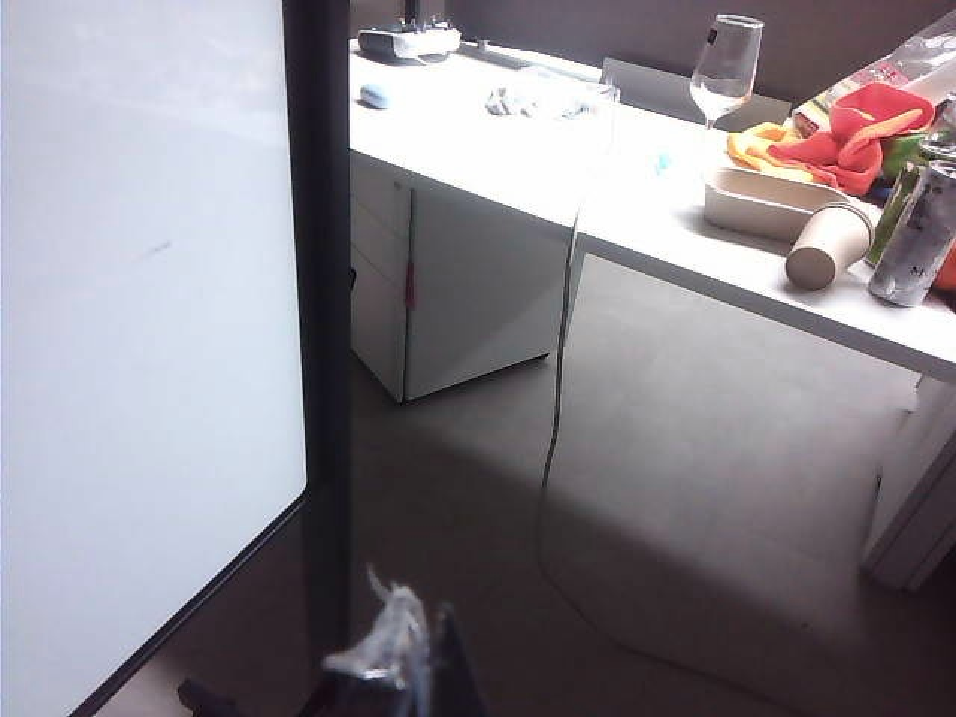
- left/right shift for the whiteboard at [154, 451]: Left: 18 cm.
- the whiteboard at [154, 451] forward distance from tips along the gripper's axis: 24 cm.
